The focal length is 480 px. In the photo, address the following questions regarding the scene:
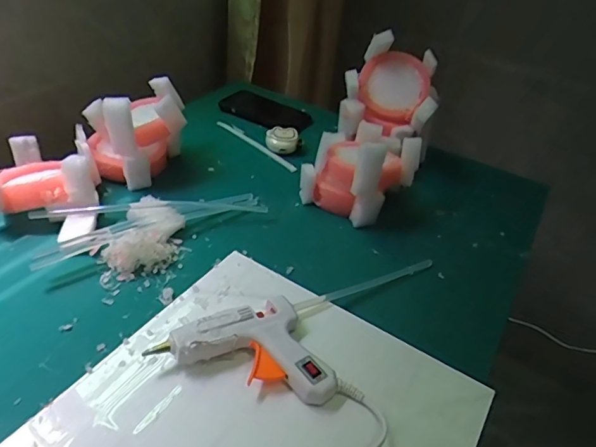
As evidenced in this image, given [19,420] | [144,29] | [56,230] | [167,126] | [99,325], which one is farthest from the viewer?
[144,29]

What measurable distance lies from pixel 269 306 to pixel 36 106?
1.709 feet

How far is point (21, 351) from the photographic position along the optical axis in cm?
42.8

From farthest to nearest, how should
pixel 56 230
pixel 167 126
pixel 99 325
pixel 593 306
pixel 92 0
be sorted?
pixel 593 306
pixel 92 0
pixel 167 126
pixel 56 230
pixel 99 325

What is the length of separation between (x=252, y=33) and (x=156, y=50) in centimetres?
17.9

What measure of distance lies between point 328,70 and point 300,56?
0.404 feet

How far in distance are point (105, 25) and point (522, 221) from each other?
30.41 inches

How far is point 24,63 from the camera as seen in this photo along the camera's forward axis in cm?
69.6

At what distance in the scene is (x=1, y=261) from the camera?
509 millimetres

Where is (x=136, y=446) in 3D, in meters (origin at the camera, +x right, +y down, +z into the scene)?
(-0.123, 0.169, 0.366)

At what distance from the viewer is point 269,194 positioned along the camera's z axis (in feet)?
2.133

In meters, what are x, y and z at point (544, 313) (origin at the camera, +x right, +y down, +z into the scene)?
(0.557, 0.204, 1.091)

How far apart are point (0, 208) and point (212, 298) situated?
0.256m

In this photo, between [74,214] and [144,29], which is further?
[144,29]

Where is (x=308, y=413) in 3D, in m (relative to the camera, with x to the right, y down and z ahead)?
(0.009, 0.158, 0.400)

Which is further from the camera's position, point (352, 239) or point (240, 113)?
point (240, 113)

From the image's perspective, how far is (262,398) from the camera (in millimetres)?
407

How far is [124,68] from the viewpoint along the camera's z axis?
864 mm

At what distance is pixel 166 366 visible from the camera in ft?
1.374

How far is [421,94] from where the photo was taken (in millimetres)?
683

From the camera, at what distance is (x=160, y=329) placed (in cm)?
45.0

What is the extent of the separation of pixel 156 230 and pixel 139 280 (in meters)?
0.063

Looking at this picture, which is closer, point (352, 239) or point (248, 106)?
point (352, 239)
